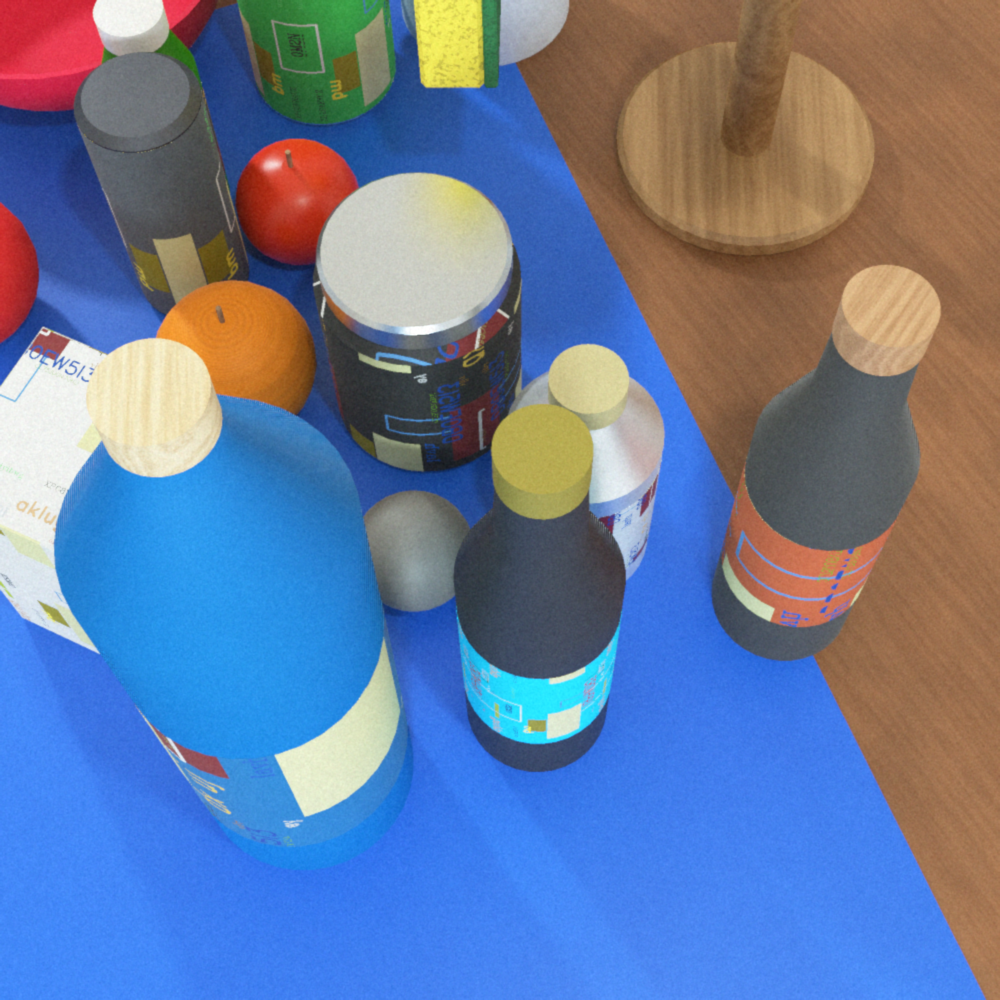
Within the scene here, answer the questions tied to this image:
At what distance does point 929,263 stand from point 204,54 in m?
0.393

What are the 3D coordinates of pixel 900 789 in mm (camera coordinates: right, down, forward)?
(166, 120, 644)

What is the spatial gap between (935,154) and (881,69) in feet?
0.197

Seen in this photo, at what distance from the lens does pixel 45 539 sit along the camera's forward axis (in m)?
0.561

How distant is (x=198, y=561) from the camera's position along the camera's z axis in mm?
401

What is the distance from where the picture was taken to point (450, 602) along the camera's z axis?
68.3 centimetres

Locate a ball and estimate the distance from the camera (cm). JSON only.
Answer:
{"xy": [415, 548], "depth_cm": 64.0}

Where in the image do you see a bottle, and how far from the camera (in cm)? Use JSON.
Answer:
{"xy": [238, 606], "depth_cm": 41.2}

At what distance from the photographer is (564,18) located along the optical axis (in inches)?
32.57

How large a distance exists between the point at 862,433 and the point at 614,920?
0.231 metres

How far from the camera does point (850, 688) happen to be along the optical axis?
663 millimetres

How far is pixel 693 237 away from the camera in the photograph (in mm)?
758

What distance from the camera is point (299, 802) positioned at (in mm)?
544

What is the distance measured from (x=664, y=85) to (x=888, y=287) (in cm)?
35.0

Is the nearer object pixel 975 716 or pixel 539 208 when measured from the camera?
pixel 975 716

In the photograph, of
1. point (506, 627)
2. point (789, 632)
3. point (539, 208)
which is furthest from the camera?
point (539, 208)

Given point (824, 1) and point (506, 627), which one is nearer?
point (506, 627)

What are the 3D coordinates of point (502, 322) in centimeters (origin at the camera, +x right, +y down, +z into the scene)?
(0.1, -7.2, 63.0)

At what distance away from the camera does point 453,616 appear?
680 millimetres
